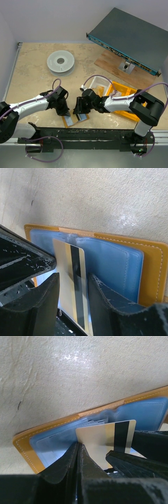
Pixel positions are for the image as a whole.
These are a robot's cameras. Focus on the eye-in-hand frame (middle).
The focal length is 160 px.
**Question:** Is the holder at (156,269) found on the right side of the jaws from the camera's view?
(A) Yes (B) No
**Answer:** (A) Yes

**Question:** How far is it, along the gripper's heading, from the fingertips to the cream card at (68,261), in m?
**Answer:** 0.017 m

